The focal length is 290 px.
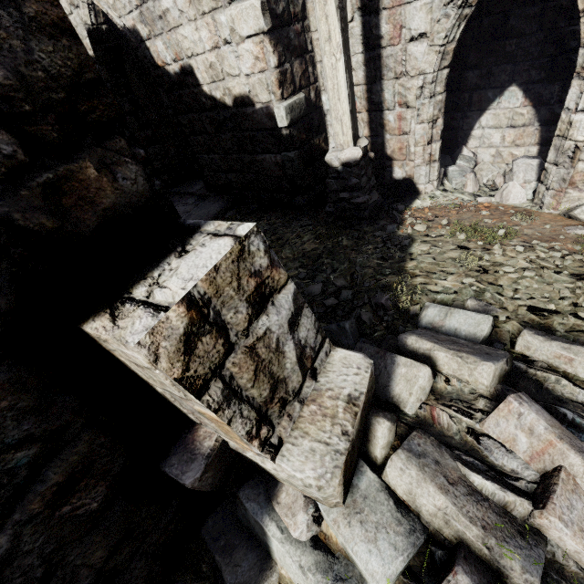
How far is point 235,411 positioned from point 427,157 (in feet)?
17.4

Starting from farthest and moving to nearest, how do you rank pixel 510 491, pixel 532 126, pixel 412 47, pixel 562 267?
pixel 532 126 → pixel 412 47 → pixel 562 267 → pixel 510 491

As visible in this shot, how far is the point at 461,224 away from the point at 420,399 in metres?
3.30

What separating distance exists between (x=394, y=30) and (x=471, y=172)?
275cm

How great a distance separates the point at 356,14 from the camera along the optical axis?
168 inches

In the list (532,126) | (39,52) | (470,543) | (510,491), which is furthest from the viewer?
(532,126)

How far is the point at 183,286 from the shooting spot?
3.96 feet

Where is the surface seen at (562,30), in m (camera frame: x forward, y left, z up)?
(5.28, -4.89, 4.73)

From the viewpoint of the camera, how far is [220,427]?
1.47m

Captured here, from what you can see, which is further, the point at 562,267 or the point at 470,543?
the point at 562,267

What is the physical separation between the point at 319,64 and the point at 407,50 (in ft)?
4.93

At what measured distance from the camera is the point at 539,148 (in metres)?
6.56

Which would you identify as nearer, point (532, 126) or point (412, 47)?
point (412, 47)

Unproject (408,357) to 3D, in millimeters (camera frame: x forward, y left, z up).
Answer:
(2500, -996, -559)

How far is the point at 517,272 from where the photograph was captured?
313 cm

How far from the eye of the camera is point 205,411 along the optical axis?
1.31 meters

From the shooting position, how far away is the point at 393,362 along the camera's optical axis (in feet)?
7.51

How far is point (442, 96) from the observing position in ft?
14.6

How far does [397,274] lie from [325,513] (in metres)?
2.68

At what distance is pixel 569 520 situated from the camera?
1366mm

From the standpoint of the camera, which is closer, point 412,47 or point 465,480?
point 465,480

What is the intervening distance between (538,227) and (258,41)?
473 cm

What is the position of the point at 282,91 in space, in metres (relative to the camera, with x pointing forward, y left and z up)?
(4.63, 0.15, 3.18)
